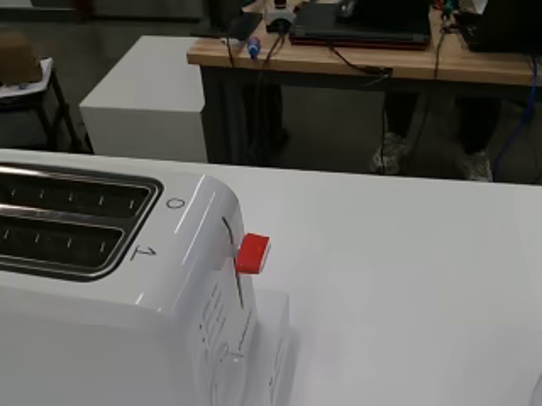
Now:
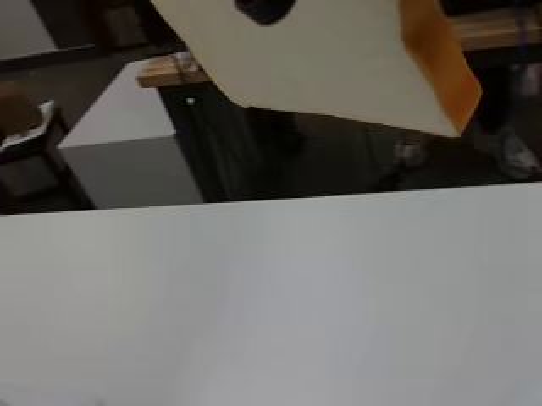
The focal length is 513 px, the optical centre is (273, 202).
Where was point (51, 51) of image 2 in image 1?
[25, 7]
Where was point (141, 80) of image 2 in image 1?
[189, 56]
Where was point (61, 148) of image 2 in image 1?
[82, 106]
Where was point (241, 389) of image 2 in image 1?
[386, 306]
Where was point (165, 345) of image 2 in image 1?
[313, 271]
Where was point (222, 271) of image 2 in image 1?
[345, 223]
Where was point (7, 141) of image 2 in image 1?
[4, 91]
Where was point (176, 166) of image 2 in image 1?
[195, 141]
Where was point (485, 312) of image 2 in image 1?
out of view
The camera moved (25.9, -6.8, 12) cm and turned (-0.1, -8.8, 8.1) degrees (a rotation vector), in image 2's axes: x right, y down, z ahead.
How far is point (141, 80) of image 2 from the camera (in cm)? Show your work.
In image 1: (189, 56)
Lens distortion: small
Without the rotation = (189, 56) rotated by (0.1, 8.8, -8.1) degrees = (249, 65)
Parallax in x = 249 − 141 = 108 px
Pixels from centre = 249 − 273 = -24 px
Depth = (focal length × move right − pixels from centre × move ahead) / parallax = (513 × 25.9 − (-24) × 12) / 108 = (13286.7 − (-288)) / 108 = 13574.7 / 108 = 125.7 cm
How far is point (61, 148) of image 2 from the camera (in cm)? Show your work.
In image 1: (82, 106)
Lens distortion: small
Without the rotation = (82, 106) rotated by (0.1, 8.8, -8.1) degrees = (156, 131)
Parallax in x = 156 − 61 = 95 px
Pixels from centre = 156 − 273 = -117 px
Depth = (focal length × move right − pixels from centre × move ahead) / parallax = (513 × 25.9 − (-117) × 12) / 95 = (13286.7 − (-1404)) / 95 = 14690.7 / 95 = 154.6 cm
